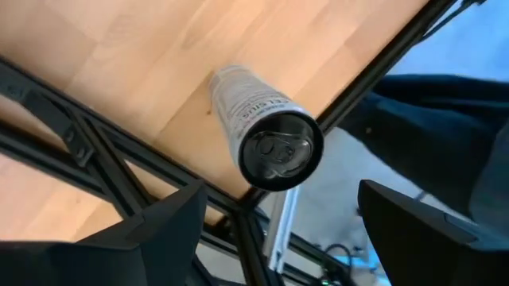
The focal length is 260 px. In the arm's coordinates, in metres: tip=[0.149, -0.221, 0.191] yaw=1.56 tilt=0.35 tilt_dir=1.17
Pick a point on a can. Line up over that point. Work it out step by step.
Can: pixel (273, 131)
Spot straight below the gripper: (247, 141)
Error right in the image ≈ 0.016 m
Error up in the image ≈ 0.005 m
Image right, in the arm's axes = (cos(yaw), sin(yaw)) = (cos(1.56), sin(1.56)) = (0.011, 1.000)
Image up, in the arm's axes = (-sin(yaw), cos(yaw)) = (-1.000, 0.011)
Move = error right × image right + error up × image up = 0.016 × (0.011, 1.000) + 0.005 × (-1.000, 0.011) = (-0.005, 0.016) m
New position = tip + move = (0.149, -0.221) + (-0.005, 0.016) = (0.144, -0.205) m
Length of the move = √((-0.005)² + 0.016²) = 0.017 m
Lined up before moving (within 0.02 m)? 0.017 < 0.02, so yes
